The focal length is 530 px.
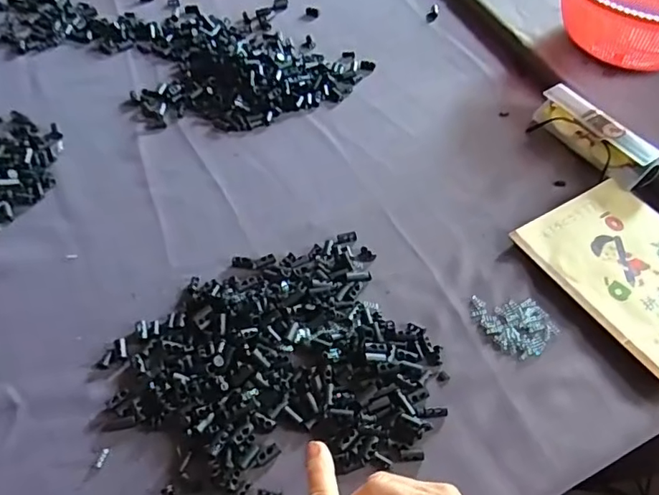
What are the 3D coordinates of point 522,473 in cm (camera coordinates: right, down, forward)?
(14.3, 16.8, 35.7)

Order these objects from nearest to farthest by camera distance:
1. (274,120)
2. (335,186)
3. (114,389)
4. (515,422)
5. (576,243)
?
(515,422) < (114,389) < (576,243) < (335,186) < (274,120)

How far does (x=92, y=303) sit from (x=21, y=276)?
0.251 feet

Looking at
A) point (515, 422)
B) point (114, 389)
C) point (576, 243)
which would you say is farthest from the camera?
point (576, 243)

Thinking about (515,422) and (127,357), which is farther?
(127,357)

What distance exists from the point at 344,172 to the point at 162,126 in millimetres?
216

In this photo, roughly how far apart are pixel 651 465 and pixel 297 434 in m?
0.594

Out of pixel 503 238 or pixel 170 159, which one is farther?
pixel 170 159

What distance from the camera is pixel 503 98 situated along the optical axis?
0.648 meters

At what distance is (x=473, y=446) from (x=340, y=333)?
14.1cm

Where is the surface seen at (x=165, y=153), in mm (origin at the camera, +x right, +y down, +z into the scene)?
(-168, -94, 610)

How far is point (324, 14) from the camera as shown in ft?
2.576

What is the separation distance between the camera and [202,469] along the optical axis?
379 millimetres

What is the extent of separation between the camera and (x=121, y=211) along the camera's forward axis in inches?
21.97

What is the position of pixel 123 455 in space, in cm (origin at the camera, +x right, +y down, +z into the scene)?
(-14.8, 15.5, 39.5)

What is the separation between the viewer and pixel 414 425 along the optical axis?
378 mm

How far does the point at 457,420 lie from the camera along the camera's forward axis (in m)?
0.387

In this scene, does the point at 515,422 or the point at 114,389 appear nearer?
the point at 515,422

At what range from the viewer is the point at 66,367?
0.448 m

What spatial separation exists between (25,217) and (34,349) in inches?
6.17

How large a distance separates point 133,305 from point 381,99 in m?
0.366

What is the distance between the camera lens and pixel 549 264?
464mm

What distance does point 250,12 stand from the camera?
795 mm
